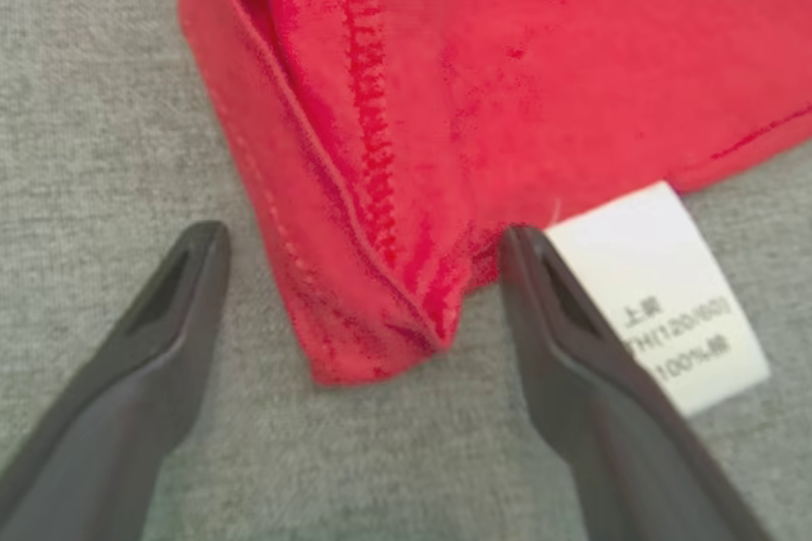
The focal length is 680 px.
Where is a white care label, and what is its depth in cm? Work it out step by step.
Position in the image: (663, 294)
Endpoints: (606, 205), (720, 401)
Apparent size = sqrt((720 - 606)^2 + (401 - 205)^2) = 227 px
Real size ≈ 3.2 cm
Distance from the camera = focal length * real size / apparent size = 680 * 3.2 / 227 = 9.6 cm
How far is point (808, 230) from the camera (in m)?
0.11
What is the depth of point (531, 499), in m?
0.09
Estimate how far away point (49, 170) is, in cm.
9.8
